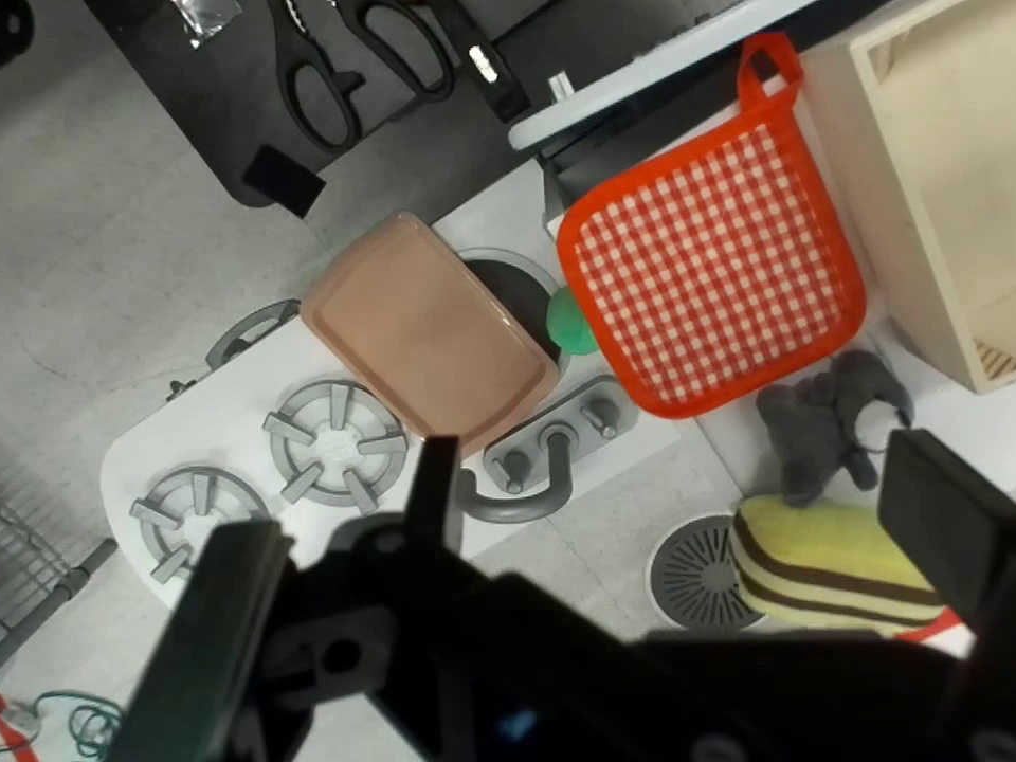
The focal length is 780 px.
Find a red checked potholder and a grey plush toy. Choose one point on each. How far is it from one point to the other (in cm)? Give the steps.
Red checked potholder: pixel (712, 276), depth ≈ 31.8 cm
Grey plush toy: pixel (812, 411), depth ≈ 31.6 cm
Offset across the image ≈ 6.8 cm
Depth offset = 31.8 − 31.6 = 0.2 cm
Total distance = √(offset across the image² + depth offset²) = √(6.8² + 0.2²) = 6.8 cm
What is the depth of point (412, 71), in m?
0.42
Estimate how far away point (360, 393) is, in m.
0.73
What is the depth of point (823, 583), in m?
0.31
